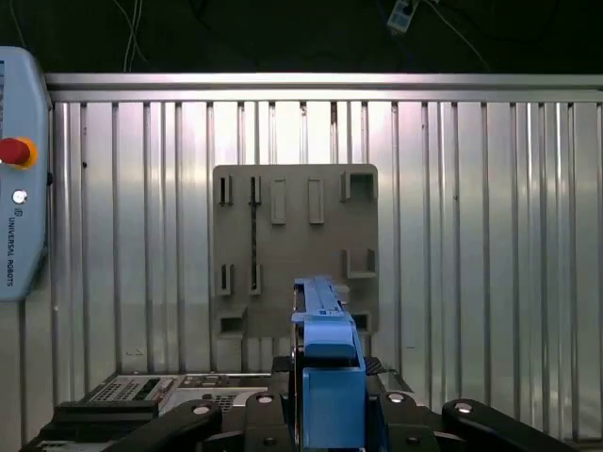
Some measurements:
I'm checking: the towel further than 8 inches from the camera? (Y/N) This photo doesn't show any towel.
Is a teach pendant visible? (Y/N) Y.
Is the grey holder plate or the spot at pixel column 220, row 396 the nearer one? The spot at pixel column 220, row 396.
